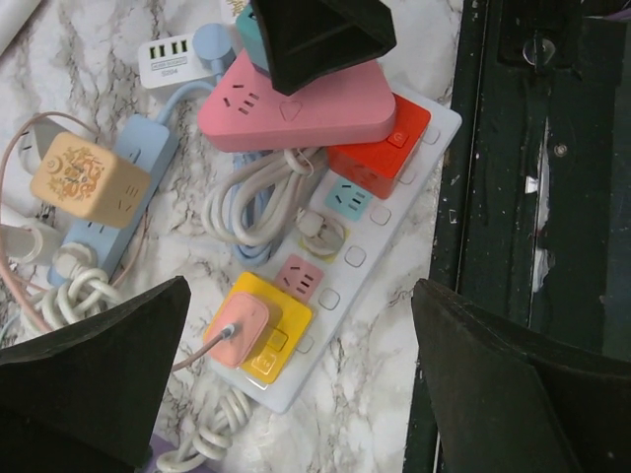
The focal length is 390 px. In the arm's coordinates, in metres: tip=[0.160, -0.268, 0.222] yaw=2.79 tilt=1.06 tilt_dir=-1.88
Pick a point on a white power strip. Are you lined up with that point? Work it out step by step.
White power strip: pixel (329, 286)
Spot straight below the gripper: (326, 303)
Error right in the picture ≈ 0.002 m
Error up in the picture ≈ 0.015 m
Picture right, in the arm's axes = (cos(yaw), sin(yaw)) = (cos(2.79), sin(2.79)) = (-0.939, 0.344)
Picture up, in the arm's axes = (-sin(yaw), cos(yaw)) = (-0.344, -0.939)
Move = error right * picture right + error up * picture up = 0.002 * (-0.939, 0.344) + 0.015 * (-0.344, -0.939) = (-0.007, -0.013) m
Goal = tip + move = (0.160, -0.268) + (-0.007, -0.013) = (0.153, -0.281) m
Distance to move = sqrt((-0.007)^2 + (-0.013)^2) = 0.015 m
Lined up (within 0.02 m)? 0.015 < 0.02, so yes
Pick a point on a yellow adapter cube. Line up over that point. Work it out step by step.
Yellow adapter cube: pixel (80, 177)
Spot straight below the gripper: (326, 303)
Error right in the picture ≈ -0.183 m
Error up in the picture ≈ 0.092 m
Picture right, in the arm's axes = (cos(yaw), sin(yaw)) = (cos(2.79), sin(2.79)) = (-0.939, 0.344)
Picture up, in the arm's axes = (-sin(yaw), cos(yaw)) = (-0.344, -0.939)
Move = error right * picture right + error up * picture up = -0.183 * (-0.939, 0.344) + 0.092 * (-0.344, -0.939) = (0.140, -0.149) m
Goal = tip + move = (0.160, -0.268) + (0.140, -0.149) = (0.300, -0.417) m
Distance to move = sqrt(0.140^2 + (-0.149)^2) = 0.204 m
Lined up before the move (within 0.02 m)? 0.204 >= 0.02, so no
